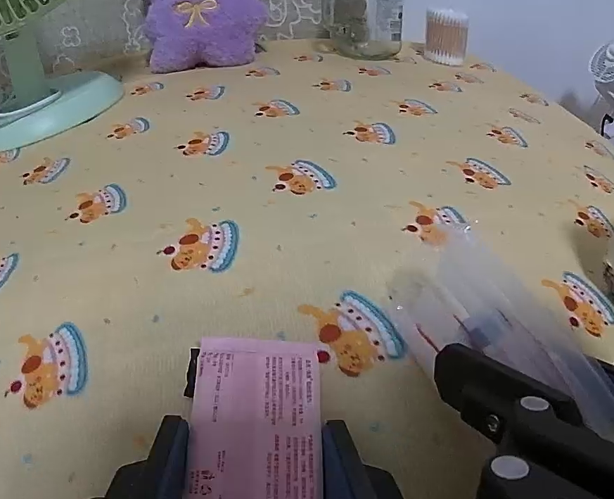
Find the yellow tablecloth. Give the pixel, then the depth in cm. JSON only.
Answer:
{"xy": [133, 219], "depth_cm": 21.5}

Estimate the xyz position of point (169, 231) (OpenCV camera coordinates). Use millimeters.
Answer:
(-68, -10, 207)

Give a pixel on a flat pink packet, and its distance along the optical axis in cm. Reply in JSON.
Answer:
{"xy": [254, 487], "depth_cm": 10.2}

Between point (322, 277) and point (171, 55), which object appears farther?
point (171, 55)

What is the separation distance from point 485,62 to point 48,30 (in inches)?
23.61

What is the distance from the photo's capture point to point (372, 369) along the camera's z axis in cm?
14.7

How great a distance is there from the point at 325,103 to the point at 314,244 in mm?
194

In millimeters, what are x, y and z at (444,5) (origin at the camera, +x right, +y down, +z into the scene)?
(224, -387, 578)

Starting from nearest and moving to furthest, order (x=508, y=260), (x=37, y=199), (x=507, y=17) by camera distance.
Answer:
(x=508, y=260)
(x=37, y=199)
(x=507, y=17)

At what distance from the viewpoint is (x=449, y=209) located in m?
0.230

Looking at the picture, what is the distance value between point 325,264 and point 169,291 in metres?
0.068

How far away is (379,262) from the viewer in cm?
19.2

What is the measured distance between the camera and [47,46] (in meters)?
0.468

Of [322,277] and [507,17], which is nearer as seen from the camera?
[322,277]

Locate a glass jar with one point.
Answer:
[366,5]

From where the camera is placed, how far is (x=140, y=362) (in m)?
0.145

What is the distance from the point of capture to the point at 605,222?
0.237m

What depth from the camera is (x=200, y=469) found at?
0.104 metres

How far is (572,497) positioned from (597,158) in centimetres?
36.9

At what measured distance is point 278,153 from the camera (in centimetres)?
27.4
